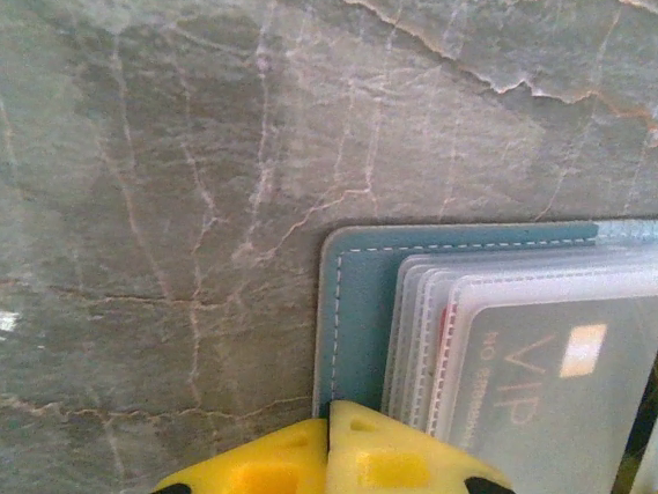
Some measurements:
Prompt: Roughly how far is pixel (516, 46) from pixel (375, 454) in the actual scene (inches)?
Response: 3 inches

Prompt: depth from camera for pixel (460, 309)
Report lengths in inches.
Response: 3 inches

Prompt: How far is pixel (153, 257) from me, looking through this camera (inches)?
Response: 3 inches

